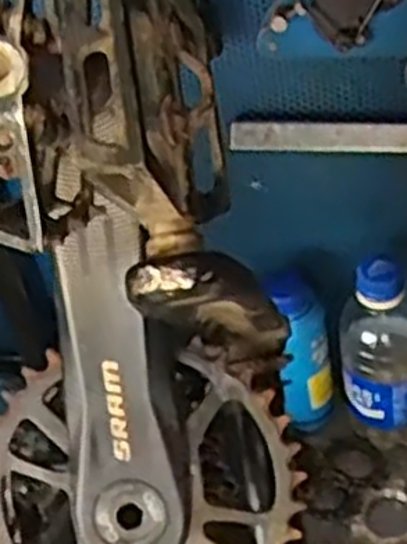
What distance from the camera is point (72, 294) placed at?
0.363m

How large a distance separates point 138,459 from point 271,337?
8.8 centimetres

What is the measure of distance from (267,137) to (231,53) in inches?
2.23

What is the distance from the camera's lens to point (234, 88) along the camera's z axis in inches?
22.32

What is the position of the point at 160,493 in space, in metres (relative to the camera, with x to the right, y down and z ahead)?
(-0.017, 0.087, 0.388)

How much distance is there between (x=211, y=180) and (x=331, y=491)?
0.405 meters

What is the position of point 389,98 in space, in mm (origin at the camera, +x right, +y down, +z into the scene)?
(115, -106, 555)

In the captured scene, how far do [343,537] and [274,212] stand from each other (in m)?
0.228

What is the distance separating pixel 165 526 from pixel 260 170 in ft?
0.926

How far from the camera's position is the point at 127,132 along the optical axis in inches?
9.62

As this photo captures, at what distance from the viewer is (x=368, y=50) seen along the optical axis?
52.7 cm

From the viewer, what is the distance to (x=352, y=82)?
55.0 centimetres

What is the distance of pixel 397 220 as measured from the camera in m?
0.625

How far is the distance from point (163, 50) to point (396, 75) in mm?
286

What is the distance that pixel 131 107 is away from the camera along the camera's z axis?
0.809 feet

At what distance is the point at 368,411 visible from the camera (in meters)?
0.670

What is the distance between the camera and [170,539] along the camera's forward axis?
391mm

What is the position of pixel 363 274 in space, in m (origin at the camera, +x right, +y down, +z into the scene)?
(0.105, 0.002, 0.603)
